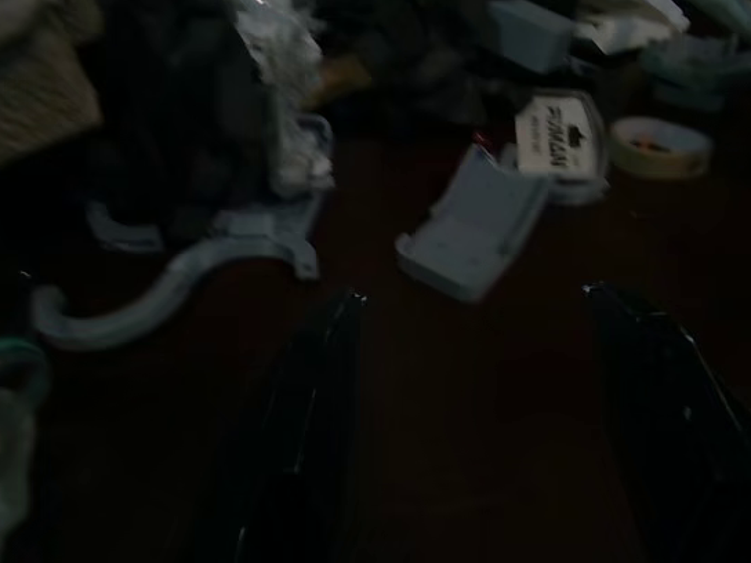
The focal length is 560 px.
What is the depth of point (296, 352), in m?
0.08
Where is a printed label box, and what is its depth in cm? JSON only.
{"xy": [554, 135], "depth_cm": 36.1}
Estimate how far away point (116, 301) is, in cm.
25.6
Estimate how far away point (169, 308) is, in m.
0.25
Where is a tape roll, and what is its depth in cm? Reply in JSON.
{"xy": [660, 146], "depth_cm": 35.4}
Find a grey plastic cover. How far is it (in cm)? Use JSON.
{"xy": [474, 232], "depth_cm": 28.9}
